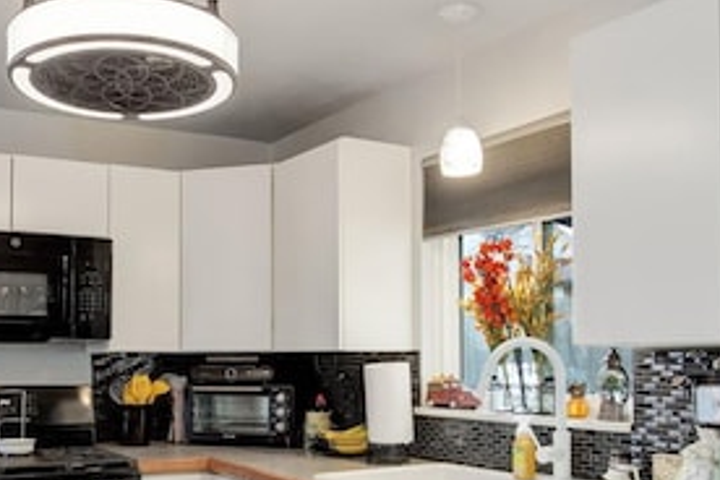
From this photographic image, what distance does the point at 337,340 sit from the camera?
10.1 feet

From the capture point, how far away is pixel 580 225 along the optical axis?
2.24 metres

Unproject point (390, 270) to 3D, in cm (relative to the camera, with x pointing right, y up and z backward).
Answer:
(10, -12, -324)

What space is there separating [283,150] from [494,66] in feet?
4.76

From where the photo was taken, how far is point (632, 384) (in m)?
2.45

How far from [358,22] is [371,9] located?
4.1 inches

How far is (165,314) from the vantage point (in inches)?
137

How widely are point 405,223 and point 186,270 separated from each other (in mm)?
940

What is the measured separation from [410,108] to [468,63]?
1.10ft

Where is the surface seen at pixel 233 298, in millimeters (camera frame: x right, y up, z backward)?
(-526, -243, -3453)

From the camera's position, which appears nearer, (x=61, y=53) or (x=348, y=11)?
(x=61, y=53)

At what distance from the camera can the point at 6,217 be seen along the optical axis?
3150 mm

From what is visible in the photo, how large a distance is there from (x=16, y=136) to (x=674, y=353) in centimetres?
273

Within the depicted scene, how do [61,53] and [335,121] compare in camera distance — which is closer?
[61,53]

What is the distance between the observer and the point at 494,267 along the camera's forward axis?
2.99 meters

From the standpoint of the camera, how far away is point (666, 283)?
6.65 ft

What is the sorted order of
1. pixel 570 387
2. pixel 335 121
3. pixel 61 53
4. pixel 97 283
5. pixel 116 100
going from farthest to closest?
pixel 335 121, pixel 97 283, pixel 570 387, pixel 116 100, pixel 61 53

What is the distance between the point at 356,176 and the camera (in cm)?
321

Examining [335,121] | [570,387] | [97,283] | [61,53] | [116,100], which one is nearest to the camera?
[61,53]

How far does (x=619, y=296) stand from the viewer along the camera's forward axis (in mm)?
2121

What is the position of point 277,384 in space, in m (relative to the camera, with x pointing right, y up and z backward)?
(-0.35, -0.61, -3.51)

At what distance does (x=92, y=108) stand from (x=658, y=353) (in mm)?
1664

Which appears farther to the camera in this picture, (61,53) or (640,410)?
(640,410)
